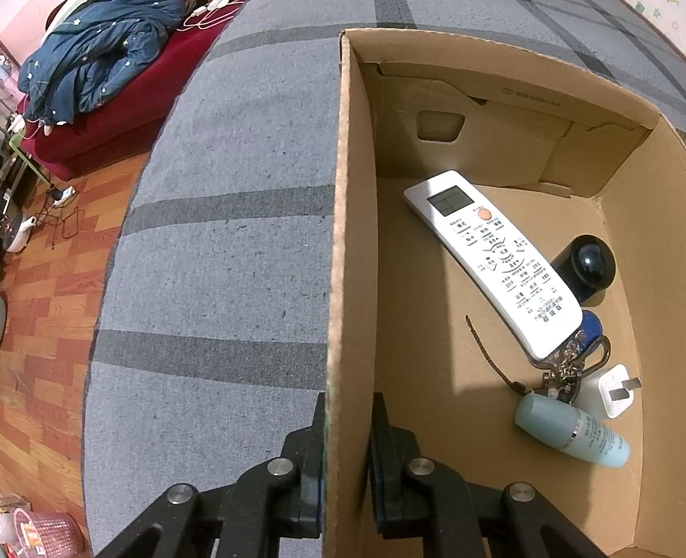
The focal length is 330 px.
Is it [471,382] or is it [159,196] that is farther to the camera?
[159,196]

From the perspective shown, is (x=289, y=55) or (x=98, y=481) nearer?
(x=98, y=481)

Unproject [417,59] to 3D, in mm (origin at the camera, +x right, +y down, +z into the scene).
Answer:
(39, -119, 143)

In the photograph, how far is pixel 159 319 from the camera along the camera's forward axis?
20.8cm

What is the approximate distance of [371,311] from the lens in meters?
0.106

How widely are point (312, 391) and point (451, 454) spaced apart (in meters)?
0.087

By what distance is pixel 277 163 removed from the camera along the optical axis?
0.249 metres

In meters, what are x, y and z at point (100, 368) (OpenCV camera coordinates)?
(-0.195, 0.064, 0.200)

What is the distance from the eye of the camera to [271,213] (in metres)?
0.229

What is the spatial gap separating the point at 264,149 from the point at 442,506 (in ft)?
0.892

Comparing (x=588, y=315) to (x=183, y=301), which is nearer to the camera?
(x=588, y=315)

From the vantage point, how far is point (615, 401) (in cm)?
12.6

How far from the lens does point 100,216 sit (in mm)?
1110

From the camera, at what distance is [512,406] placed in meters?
0.158

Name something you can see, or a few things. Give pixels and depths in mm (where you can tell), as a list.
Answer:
- white plug [616,390]: 129 mm
- box [682,292]
- pale blue bottle [571,430]: 128 mm
- white remote [496,260]: 176 mm

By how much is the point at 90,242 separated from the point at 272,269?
1335 mm

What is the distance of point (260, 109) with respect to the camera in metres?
0.284

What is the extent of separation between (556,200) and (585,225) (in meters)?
0.032
